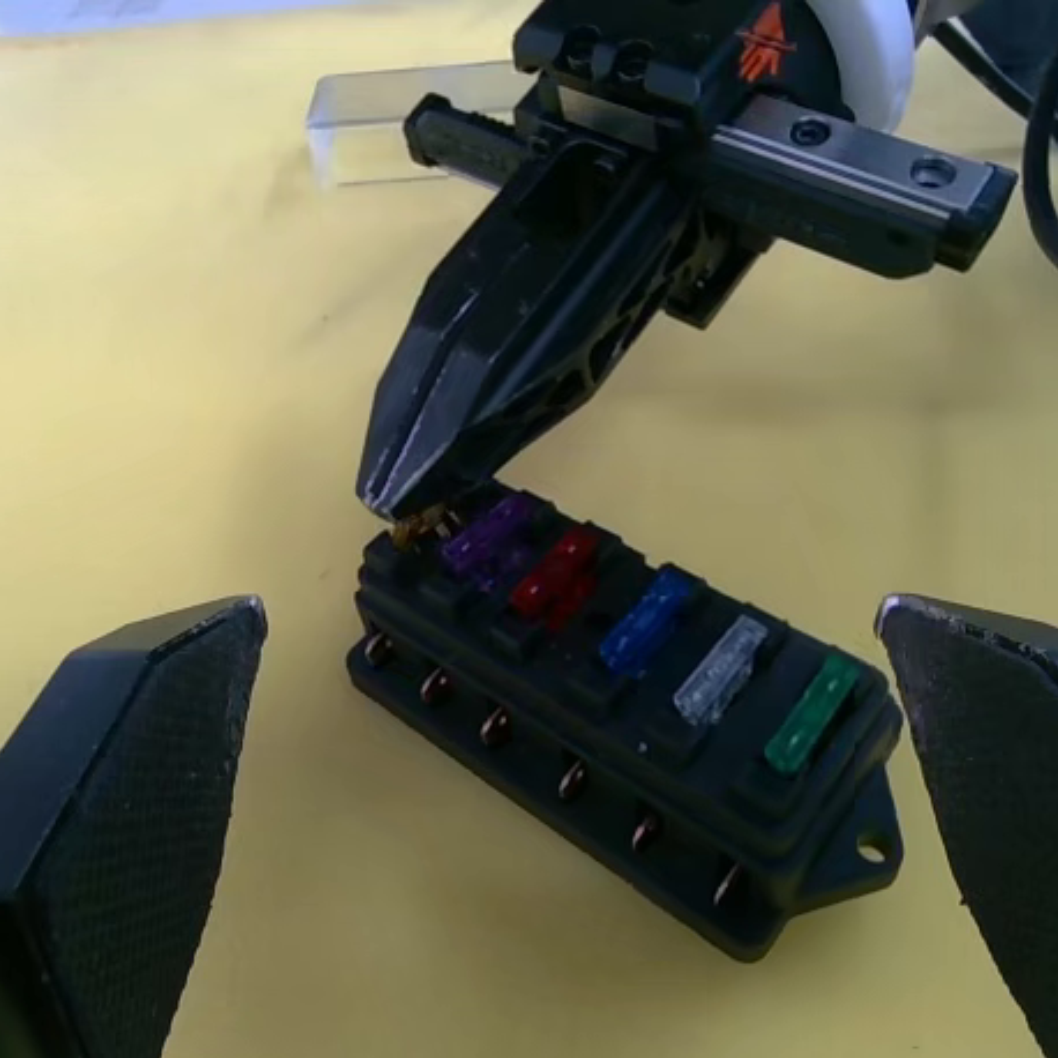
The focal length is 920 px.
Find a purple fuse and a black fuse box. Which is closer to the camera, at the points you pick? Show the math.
Purple fuse: at (488, 537), depth ≈ 16.9 cm
Black fuse box: at (744, 821), depth ≈ 13.8 cm
Comparison: 13.8 < 16.9
Answer: black fuse box
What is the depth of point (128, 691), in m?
0.071
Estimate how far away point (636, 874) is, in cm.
15.6
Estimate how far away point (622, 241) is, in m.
0.152
